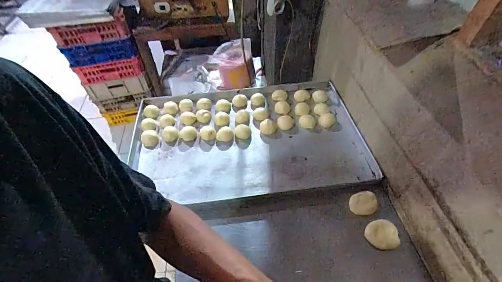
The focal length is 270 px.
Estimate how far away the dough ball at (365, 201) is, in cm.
69.7
